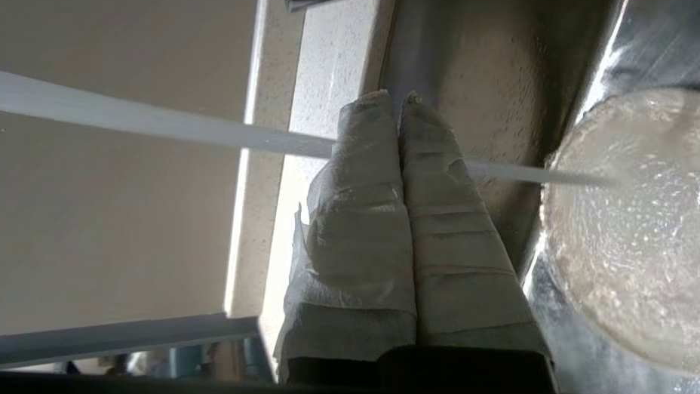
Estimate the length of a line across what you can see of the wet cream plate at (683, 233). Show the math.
Real span ≈ 19.8 cm
Opposite edges: (683, 89), (683, 373)
Span in the image = 373 − 89 = 284 px
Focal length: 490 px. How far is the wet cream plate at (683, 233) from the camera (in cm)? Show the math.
Depth = focal length × real span / span in the image = 490 × 19.8 / 284 = 34.2 cm
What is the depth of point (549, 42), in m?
0.413
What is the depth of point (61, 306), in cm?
54.3
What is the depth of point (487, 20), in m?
0.392
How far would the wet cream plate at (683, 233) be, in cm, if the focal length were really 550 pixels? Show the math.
Depth = focal length × real span / span in the image = 550 × 19.8 / 284 = 38.3 cm
